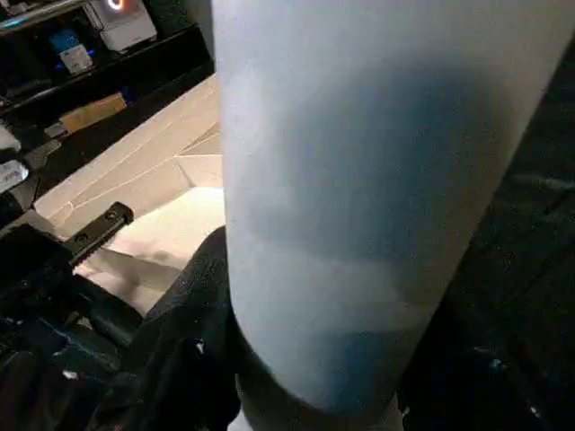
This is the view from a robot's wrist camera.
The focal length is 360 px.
Depth reading at the spot at (198, 293) in metres? Number only.
0.072
What is the distance between the camera and the tube near (359, 180) in metres? Number only.
0.045
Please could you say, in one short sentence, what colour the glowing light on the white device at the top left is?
The glowing light is orange-red.
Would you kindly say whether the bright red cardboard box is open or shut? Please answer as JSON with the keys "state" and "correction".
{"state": "open", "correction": "The cardboard box is beige, not bright red."}
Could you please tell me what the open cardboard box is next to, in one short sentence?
The open cardboard box is next to a large, pale, rounded object in the foreground.
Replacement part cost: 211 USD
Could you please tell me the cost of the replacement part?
211 USD
I want to know how far the spot at (283, 247) is from the tube near (359, 180). Use metres. Number only.
0.016
